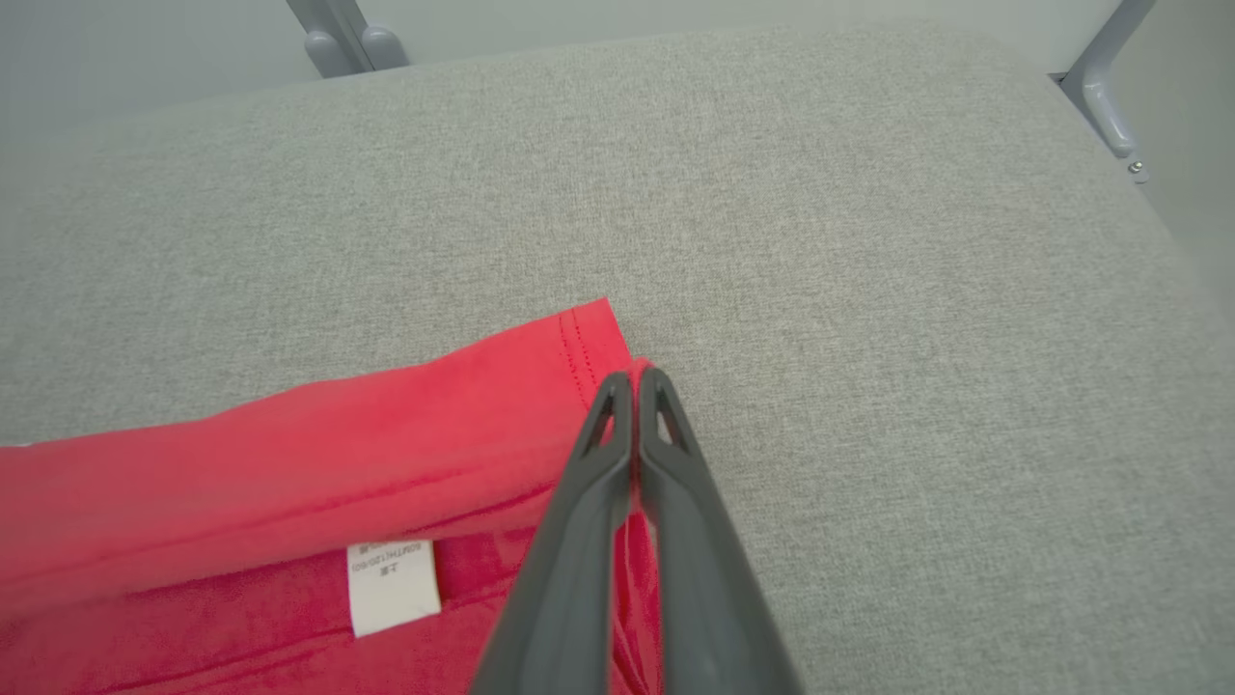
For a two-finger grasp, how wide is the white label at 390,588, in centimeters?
I'd estimate 2.8 centimeters.
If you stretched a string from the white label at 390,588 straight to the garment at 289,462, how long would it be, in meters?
~0.056 meters
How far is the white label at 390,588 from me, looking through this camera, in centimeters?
About 14.7 centimeters.
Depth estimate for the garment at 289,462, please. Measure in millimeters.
About 160 millimeters.
